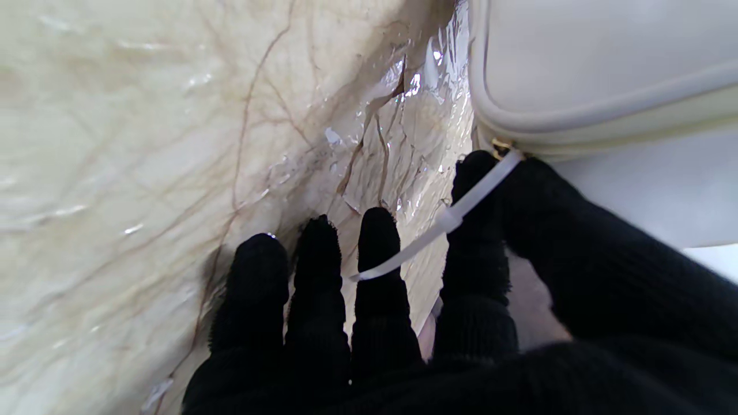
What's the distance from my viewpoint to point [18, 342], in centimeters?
6.9 cm.
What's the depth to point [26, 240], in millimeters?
About 66 mm.
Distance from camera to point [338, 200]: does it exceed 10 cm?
yes
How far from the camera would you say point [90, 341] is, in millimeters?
Estimated at 83 mm.
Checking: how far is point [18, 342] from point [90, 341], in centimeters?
My estimate is 1.5 cm.
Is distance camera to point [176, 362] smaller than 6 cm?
no
